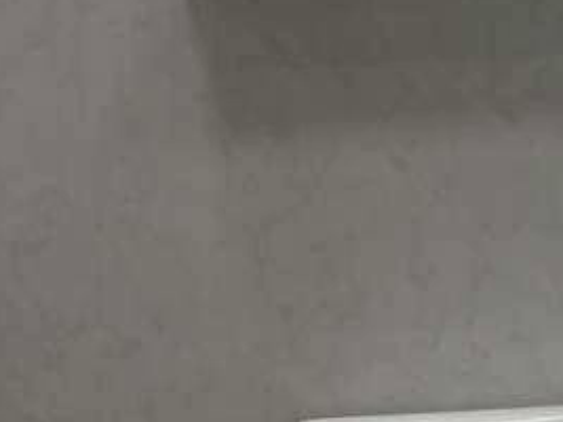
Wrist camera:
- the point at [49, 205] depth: 26.2 in
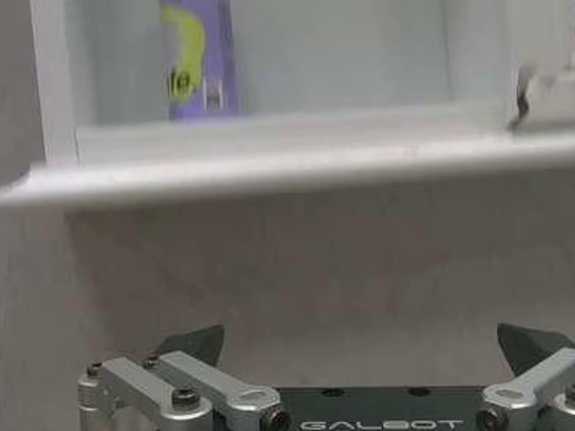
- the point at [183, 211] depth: 17.5 in
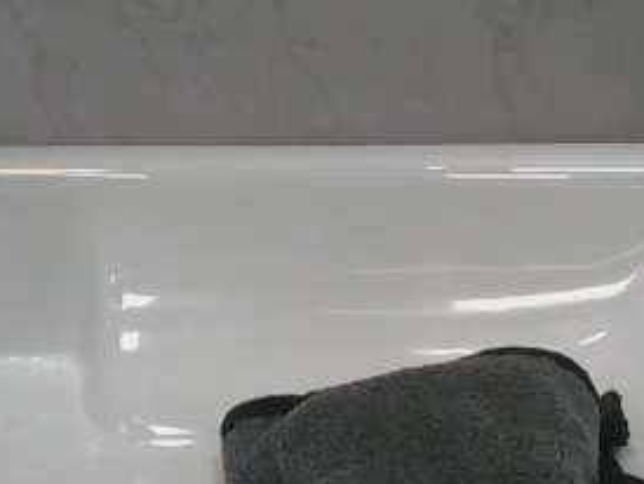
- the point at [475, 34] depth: 12.6 in
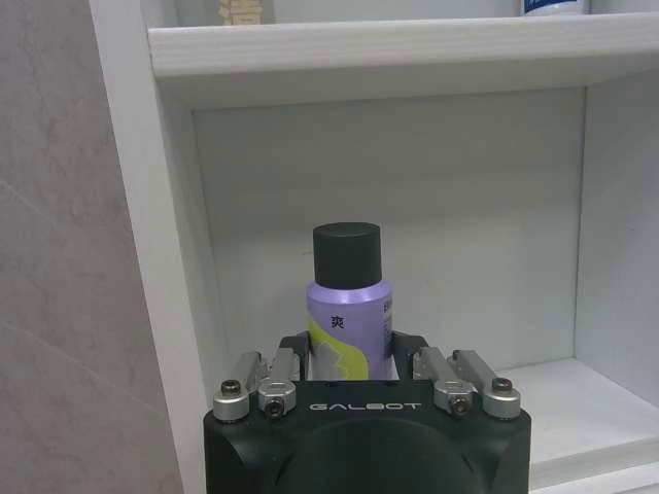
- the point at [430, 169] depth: 10.9 in
